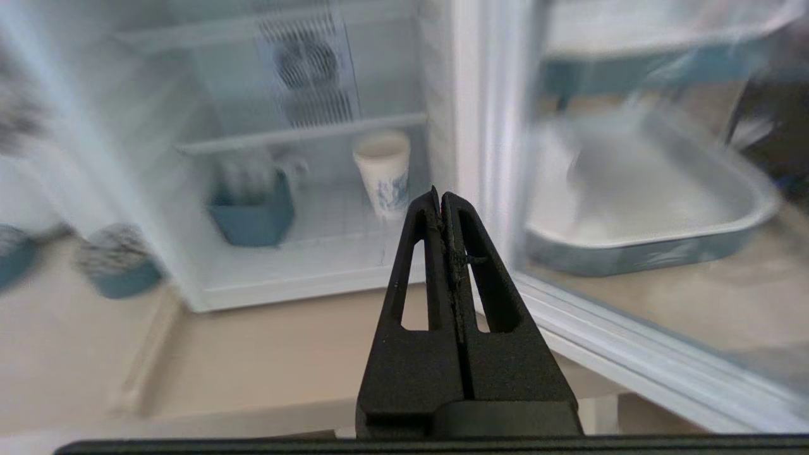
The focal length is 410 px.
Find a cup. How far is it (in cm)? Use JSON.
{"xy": [383, 172], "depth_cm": 53.4}
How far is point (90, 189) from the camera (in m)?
0.614
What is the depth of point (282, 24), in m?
0.527
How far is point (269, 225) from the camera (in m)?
0.547
